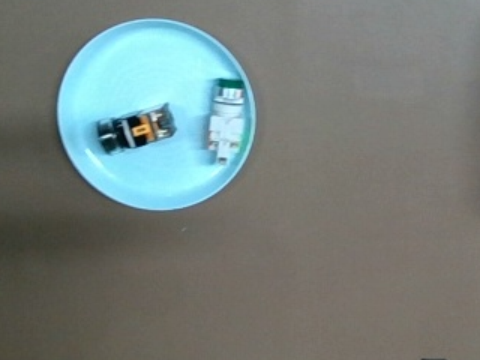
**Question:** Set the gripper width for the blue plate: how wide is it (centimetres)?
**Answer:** 18.8 cm

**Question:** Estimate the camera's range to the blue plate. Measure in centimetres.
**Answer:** 55.6 cm

